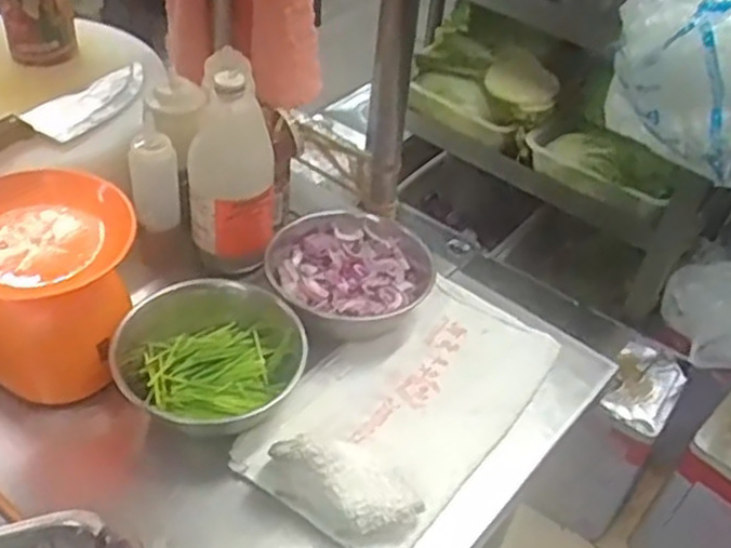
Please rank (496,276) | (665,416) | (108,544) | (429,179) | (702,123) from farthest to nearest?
(429,179), (496,276), (665,416), (702,123), (108,544)

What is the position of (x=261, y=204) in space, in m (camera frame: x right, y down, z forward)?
(-0.105, -0.069, 0.817)

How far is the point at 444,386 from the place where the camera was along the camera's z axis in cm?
78.3

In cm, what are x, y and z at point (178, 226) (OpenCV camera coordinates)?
(-19.7, -5.0, 85.7)

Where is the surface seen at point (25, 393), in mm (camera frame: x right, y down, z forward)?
(-308, 109, 735)

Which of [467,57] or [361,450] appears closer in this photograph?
[361,450]

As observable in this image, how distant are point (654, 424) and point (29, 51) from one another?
1.104m

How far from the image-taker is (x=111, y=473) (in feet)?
2.344

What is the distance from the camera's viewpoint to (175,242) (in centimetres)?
86.6

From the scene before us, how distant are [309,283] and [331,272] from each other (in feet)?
0.109

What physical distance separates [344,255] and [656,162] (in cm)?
69.9

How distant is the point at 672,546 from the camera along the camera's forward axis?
1513mm

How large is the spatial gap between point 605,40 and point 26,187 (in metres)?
0.923

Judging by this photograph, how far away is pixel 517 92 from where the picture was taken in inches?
57.10

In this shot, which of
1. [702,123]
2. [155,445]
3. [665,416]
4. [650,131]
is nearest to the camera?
[155,445]

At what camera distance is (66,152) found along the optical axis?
82.1cm

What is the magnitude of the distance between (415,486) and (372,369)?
15.5 cm

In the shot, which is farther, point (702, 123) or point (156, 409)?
point (702, 123)

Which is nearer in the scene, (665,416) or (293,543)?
(293,543)

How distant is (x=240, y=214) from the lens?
81.6 cm

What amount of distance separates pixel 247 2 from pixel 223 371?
16.35 inches

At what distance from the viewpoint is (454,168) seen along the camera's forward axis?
1.721 meters

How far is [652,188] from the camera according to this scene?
1.373 meters
